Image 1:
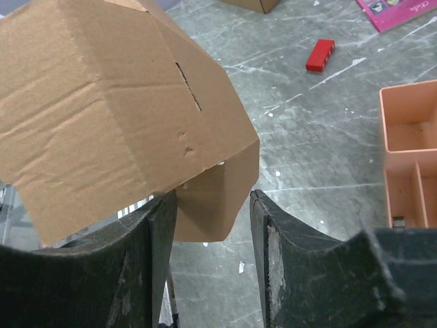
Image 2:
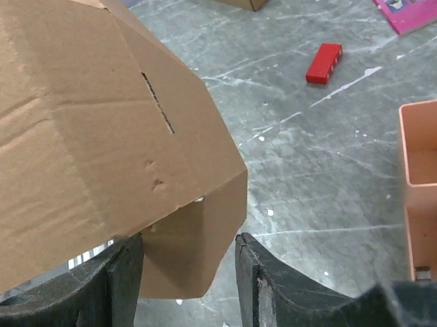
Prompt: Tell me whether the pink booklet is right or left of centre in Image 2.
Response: right

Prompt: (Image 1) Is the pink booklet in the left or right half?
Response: right

